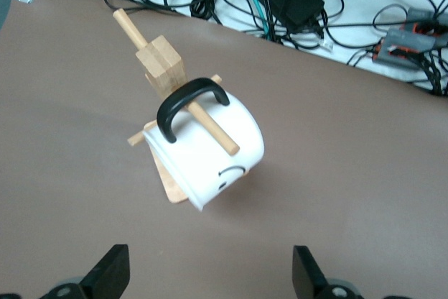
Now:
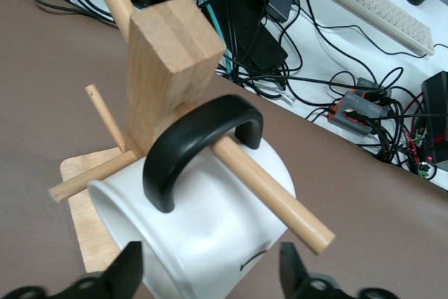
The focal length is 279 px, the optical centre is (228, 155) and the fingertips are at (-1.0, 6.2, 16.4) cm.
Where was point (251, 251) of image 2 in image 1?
[226, 165]
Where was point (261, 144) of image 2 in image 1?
[231, 102]
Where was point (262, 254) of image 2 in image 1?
[238, 169]
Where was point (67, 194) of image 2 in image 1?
[136, 141]
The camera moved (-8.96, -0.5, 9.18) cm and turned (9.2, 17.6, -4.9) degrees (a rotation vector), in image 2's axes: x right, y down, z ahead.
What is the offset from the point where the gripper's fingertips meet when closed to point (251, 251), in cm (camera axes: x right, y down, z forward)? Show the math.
In image 1: (226, 165)
Lens distortion: small
Without the rotation = (226, 165) rotated by (-9.2, -17.6, 4.9) degrees = (133, 208)
Disparity in x = 133 - 251 = -118 px
Pixels from centre = 133 - 228 = -95 px
Depth = (focal length * move right - pixels from centre * move ahead) / disparity = (279 * (-8.96) - (-95) * 9.18) / (-118) = (-2499.84 - (-872.1)) / (-118) = -1627.74 / (-118) = 13.8 cm
Right of the camera = (x - centre x) * depth / focal length = (251 - 228) * 13.8 / 279 = 1.1 cm
Down from the camera = (y - centre y) * depth / focal length = (251 - 155) * 13.8 / 279 = 4.7 cm
From the fingertips = (right, down, depth) - fingertips = (1.1, 4.7, 13.8) - (-1.0, 6.2, 16.4) = (2.1, -1.5, -2.6) cm
Is that point where the fingertips would close? maybe
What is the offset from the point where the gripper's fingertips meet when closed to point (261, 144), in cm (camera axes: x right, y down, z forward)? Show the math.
In image 1: (231, 102)
Lens distortion: small
Without the rotation = (231, 102) rotated by (-9.2, -17.6, 4.9) degrees = (146, 143)
Disparity in x = 146 - 261 = -115 px
Pixels from centre = 146 - 228 = -82 px
Depth = (focal length * move right - pixels from centre * move ahead) / disparity = (279 * (-8.96) - (-82) * 9.18) / (-115) = (-2499.84 - (-752.76)) / (-115) = -1747.08 / (-115) = 15.2 cm
Right of the camera = (x - centre x) * depth / focal length = (261 - 228) * 15.2 / 279 = 1.8 cm
Down from the camera = (y - centre y) * depth / focal length = (144 - 155) * 15.2 / 279 = -0.6 cm
From the fingertips = (right, down, depth) - fingertips = (1.8, -0.6, 15.2) - (-1.0, 6.2, 16.4) = (2.8, -6.8, -1.2) cm
Is that point where the fingertips would close? no
